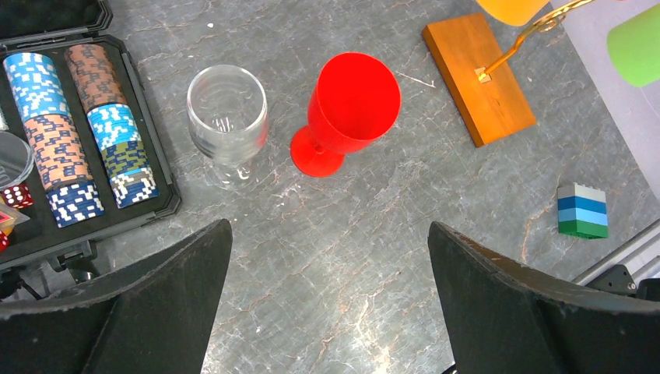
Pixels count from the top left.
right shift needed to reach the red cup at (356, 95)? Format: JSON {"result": true}
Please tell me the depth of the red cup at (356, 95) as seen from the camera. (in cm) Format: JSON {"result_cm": 35.4}
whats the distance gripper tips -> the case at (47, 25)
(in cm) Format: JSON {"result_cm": 40.1}
